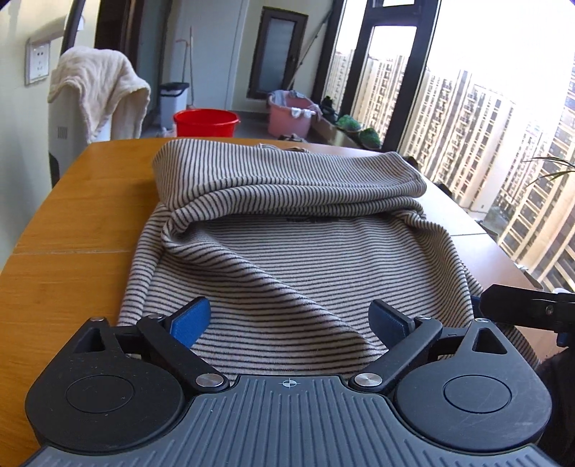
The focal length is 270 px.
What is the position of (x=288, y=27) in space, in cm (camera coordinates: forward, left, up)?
(195.5, -0.4, 195.2)

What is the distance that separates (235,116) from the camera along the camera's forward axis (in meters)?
1.231

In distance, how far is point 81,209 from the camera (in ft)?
0.677

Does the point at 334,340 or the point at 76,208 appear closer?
the point at 334,340

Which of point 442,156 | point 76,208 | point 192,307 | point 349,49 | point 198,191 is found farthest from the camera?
point 349,49

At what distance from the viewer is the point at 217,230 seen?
209 mm

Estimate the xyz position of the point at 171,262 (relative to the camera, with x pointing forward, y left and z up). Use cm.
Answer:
(16.9, 7.8, -1.7)

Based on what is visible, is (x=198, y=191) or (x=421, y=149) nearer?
(x=198, y=191)

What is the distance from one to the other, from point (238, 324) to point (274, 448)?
0.114m

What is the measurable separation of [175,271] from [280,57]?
2.627m

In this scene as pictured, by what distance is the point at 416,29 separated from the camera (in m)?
1.021

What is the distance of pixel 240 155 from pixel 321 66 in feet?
8.453

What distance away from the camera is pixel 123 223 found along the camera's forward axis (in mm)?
205

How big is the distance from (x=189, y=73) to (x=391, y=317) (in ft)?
8.180

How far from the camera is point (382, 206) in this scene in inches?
10.21

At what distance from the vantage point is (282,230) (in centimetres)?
22.7

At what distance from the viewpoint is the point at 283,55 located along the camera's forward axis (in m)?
2.139

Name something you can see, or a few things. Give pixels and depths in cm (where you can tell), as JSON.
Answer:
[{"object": "pink basin", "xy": [289, 117], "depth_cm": 192.2}, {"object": "red bucket", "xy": [207, 122]}, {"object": "wooden table", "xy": [72, 223], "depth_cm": 18.9}, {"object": "white bin", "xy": [173, 104], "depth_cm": 166.6}, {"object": "cream towel", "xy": [101, 90], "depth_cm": 31.4}]
